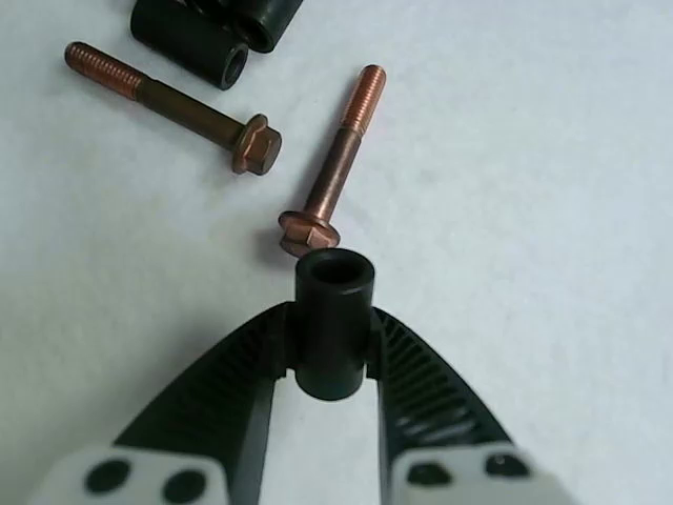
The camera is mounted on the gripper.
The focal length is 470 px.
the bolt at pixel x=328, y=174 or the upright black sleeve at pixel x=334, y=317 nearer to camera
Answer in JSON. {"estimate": "upright black sleeve"}
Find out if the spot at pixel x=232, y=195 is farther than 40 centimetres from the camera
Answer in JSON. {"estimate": false}
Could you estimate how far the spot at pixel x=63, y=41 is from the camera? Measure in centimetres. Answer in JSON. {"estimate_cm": 16.5}
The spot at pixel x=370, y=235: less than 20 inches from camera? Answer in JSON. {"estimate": true}
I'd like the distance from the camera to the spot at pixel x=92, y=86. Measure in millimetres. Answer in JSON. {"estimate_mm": 165}
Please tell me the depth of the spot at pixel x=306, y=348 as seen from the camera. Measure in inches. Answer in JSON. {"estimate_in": 4.9}
